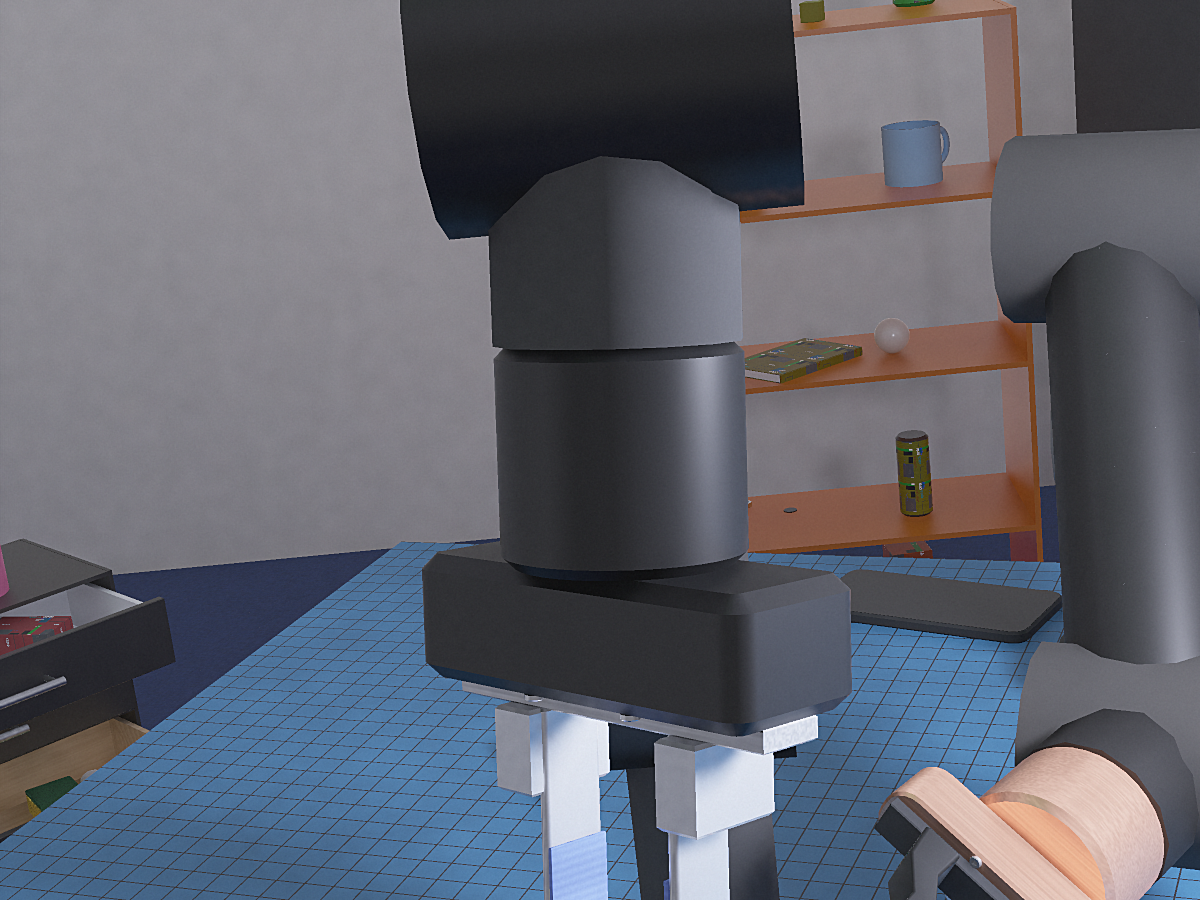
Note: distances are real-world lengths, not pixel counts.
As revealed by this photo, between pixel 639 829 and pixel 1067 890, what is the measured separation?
186 millimetres

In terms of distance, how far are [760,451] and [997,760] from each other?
3037 mm

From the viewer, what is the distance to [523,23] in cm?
44.9

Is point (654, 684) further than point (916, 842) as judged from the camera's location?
No

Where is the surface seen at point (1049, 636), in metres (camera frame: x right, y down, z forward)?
(0.290, 0.120, 1.287)

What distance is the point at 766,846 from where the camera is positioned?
0.87m

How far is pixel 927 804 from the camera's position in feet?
2.60

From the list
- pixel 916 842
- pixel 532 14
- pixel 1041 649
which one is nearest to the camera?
pixel 532 14

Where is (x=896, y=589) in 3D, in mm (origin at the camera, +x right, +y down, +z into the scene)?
(204, 96, 1372)

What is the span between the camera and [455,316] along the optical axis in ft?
13.42

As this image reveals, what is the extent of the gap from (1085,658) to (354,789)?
1.577ft

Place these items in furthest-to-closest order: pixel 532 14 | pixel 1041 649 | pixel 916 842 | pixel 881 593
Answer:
pixel 881 593, pixel 1041 649, pixel 916 842, pixel 532 14

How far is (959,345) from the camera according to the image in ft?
10.50

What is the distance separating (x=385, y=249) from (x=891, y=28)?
1.10m

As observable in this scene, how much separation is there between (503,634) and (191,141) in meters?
3.65

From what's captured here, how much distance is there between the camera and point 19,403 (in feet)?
13.68

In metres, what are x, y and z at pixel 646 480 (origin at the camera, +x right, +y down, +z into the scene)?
(0.011, 0.007, 0.467)

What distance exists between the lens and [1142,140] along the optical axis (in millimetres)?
981

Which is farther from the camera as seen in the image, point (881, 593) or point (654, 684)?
point (881, 593)

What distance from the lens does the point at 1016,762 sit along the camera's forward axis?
870 mm

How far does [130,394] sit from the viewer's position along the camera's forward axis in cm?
415.8

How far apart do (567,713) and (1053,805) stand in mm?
346

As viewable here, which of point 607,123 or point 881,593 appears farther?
point 881,593
